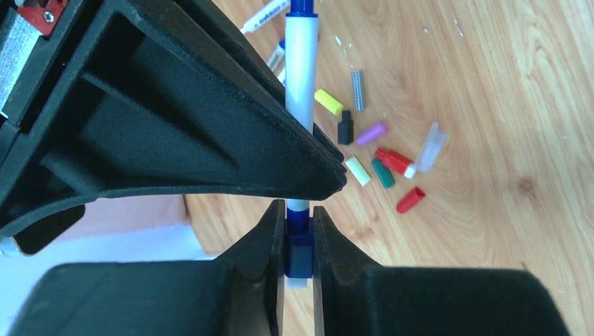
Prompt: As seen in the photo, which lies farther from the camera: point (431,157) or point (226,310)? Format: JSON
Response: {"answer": "point (431,157)"}

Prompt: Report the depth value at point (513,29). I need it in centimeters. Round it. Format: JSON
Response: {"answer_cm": 20}

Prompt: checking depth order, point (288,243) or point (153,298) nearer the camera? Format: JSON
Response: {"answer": "point (153,298)"}

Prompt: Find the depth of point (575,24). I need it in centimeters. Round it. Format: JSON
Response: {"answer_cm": 18}

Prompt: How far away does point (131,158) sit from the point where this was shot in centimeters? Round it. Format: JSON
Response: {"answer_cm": 10}

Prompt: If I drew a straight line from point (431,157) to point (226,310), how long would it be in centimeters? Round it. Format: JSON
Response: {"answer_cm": 26}

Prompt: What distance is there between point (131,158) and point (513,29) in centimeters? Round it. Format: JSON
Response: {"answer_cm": 24}

